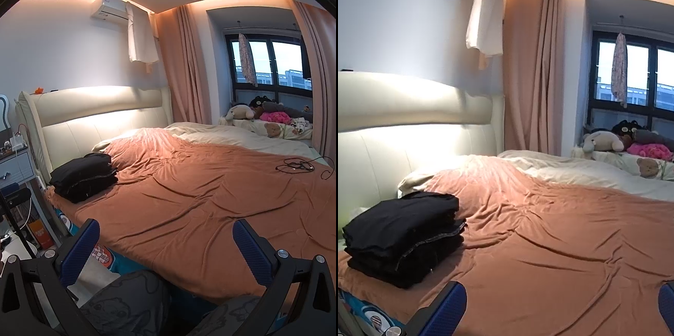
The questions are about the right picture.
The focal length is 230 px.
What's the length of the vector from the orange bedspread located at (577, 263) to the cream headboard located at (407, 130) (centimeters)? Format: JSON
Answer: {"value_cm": 97.3}
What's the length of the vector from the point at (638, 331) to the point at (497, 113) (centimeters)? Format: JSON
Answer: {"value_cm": 188.3}
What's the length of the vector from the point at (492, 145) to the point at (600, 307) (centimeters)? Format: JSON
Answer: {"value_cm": 165.0}
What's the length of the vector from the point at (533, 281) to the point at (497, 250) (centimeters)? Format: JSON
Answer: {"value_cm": 16.7}
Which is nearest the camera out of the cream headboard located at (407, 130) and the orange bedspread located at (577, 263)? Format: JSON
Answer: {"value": "orange bedspread"}
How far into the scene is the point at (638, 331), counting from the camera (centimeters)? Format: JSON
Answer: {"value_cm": 27.8}
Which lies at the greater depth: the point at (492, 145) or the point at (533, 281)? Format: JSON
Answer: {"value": "point at (492, 145)"}
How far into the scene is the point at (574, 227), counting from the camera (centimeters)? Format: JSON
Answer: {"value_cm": 75.5}
